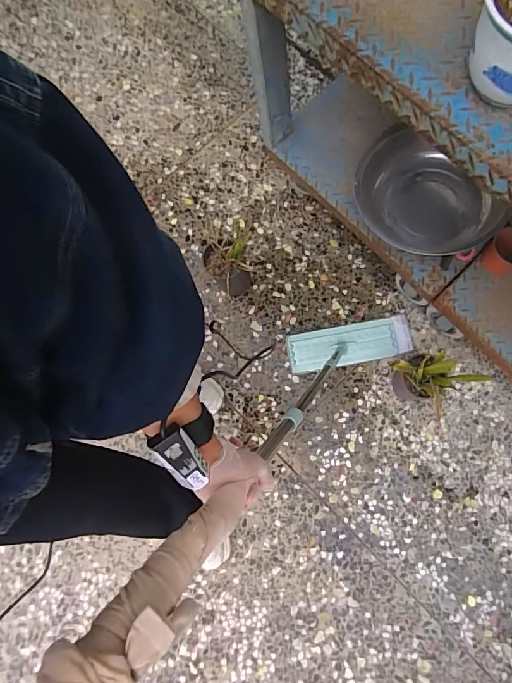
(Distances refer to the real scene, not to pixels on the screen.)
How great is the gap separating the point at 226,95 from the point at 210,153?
23.0cm

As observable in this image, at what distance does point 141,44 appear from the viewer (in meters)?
1.538

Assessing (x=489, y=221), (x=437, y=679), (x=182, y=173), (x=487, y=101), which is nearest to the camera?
(x=487, y=101)

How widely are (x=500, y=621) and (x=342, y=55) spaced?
138.3cm

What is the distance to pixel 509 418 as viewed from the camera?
1103 mm

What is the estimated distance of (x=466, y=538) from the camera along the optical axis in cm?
105.0

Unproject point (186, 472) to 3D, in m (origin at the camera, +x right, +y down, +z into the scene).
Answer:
(-0.061, 0.130, 0.398)

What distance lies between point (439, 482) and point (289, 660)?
640 millimetres

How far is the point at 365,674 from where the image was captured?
1.013 m

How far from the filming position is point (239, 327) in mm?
1286

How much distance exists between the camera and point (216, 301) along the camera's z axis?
130.6 cm

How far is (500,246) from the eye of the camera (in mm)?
961

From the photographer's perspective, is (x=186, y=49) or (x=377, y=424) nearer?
(x=377, y=424)

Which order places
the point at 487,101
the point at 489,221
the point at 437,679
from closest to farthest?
the point at 487,101 → the point at 489,221 → the point at 437,679

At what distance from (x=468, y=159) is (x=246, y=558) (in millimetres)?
1103

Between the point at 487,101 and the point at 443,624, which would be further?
the point at 443,624

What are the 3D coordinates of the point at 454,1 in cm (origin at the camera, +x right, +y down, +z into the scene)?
(33.2, -55.0, 64.9)

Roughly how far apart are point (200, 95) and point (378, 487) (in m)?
1.416

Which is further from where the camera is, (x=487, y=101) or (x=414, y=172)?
(x=414, y=172)

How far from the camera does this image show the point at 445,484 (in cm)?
109.3

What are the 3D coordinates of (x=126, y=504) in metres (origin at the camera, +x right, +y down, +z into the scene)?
(-0.242, 0.327, 0.819)

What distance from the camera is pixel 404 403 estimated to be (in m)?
1.160

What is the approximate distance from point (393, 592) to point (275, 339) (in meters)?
0.802
